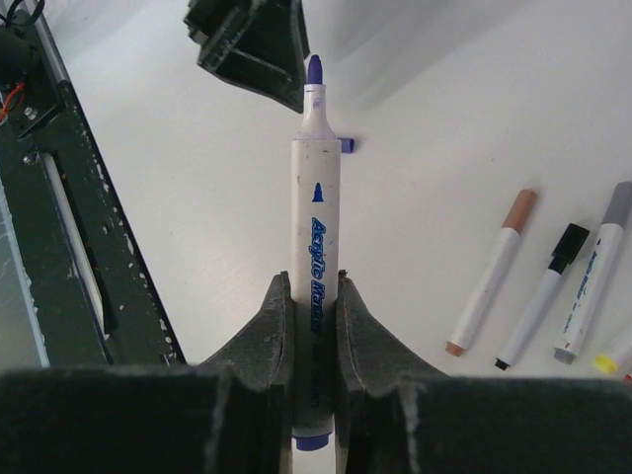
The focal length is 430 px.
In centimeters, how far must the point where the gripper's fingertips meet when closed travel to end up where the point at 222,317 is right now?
21.9

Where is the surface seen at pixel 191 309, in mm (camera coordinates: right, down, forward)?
(-105, 61, 360)

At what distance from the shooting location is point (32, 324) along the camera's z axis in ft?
1.343

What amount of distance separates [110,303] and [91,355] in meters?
0.046

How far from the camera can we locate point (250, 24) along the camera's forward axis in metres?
0.252

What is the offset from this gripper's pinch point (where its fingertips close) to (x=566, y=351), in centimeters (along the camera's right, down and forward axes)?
(15.0, 5.2, 10.2)

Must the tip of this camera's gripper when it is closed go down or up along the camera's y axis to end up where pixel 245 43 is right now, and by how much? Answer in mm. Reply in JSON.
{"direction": "up", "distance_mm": 137}

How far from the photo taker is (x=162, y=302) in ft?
1.219

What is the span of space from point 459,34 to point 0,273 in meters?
0.501

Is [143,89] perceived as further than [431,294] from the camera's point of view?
Yes

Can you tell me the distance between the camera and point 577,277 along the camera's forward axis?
0.269 meters

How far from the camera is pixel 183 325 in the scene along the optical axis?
35.8 centimetres

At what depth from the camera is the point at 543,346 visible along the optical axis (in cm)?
26.5

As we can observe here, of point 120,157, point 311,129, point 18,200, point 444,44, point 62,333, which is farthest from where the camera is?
point 18,200

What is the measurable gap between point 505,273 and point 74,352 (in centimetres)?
36.6

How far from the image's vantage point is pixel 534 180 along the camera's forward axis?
11.60 inches

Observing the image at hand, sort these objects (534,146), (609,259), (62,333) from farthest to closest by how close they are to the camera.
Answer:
(62,333) > (534,146) > (609,259)

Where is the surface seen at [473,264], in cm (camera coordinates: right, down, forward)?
(10.9, 1.9, 29.4)

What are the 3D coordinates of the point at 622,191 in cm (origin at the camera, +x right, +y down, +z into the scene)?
(19.7, -3.0, 26.8)

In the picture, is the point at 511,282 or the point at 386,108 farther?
the point at 386,108

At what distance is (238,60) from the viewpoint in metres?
0.274

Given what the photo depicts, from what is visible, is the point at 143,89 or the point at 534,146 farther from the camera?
the point at 143,89

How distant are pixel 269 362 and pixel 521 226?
25.6cm

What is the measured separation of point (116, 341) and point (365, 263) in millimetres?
230

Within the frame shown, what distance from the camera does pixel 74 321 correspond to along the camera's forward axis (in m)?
0.392

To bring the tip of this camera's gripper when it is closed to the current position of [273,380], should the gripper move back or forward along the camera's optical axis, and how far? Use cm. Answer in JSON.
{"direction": "back", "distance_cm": 8.0}

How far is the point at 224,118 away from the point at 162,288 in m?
0.168
